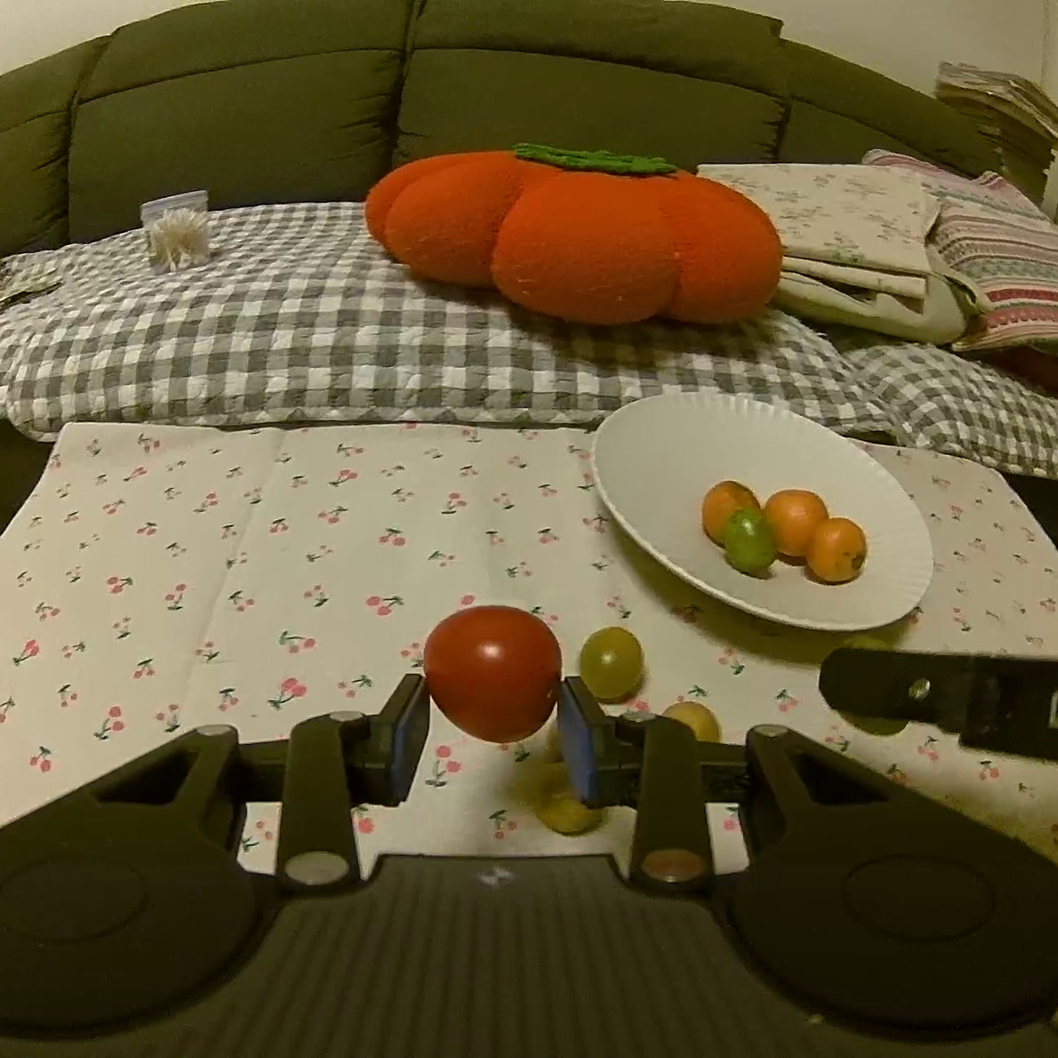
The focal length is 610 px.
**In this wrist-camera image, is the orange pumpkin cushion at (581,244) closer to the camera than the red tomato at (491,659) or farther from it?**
farther

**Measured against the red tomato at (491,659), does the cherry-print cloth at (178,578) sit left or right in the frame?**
left

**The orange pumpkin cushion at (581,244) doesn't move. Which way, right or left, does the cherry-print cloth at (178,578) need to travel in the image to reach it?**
right

